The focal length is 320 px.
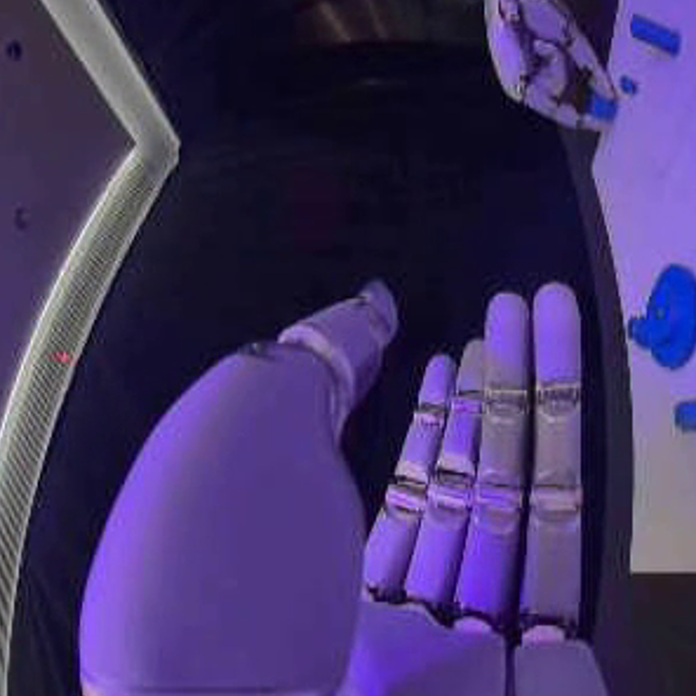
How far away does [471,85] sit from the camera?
1.14 meters

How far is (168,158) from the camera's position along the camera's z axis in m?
1.60

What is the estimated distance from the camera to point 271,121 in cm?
141.8

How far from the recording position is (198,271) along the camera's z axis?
1046 millimetres

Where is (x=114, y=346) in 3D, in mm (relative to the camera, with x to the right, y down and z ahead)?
(-881, -34, 1010)

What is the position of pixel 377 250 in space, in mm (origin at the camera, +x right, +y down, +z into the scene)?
(81, -218, 874)

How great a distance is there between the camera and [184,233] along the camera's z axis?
119.2 cm

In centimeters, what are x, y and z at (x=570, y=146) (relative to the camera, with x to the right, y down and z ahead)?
(36.1, -27.8, 42.1)

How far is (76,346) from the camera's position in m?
1.03

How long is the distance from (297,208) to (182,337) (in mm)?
510

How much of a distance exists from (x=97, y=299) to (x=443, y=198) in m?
1.40

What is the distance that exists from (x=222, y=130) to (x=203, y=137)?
0.16m

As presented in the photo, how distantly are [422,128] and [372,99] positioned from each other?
1.043ft

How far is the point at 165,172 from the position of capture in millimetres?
1568

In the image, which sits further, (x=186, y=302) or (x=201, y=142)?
(x=201, y=142)

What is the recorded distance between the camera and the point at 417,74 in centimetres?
126.4

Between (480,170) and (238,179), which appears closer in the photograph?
(480,170)

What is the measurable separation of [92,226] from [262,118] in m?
0.92

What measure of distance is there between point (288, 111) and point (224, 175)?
411 mm

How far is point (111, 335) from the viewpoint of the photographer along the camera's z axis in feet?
3.43
